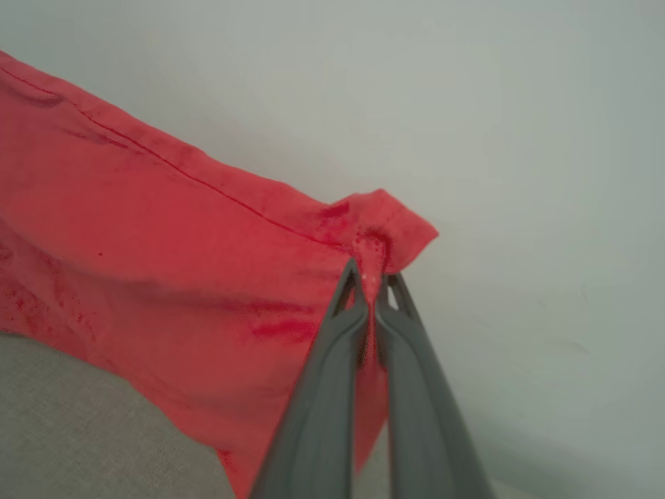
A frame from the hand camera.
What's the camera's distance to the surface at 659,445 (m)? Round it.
Approximately 0.31 metres.
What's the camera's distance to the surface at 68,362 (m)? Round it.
Approximately 0.27 metres.
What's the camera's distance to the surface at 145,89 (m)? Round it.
Approximately 0.34 metres.
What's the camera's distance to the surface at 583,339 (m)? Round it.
Approximately 0.29 metres.
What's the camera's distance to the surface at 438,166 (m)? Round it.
Approximately 0.27 metres.
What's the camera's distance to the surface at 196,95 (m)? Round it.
Approximately 0.32 metres.
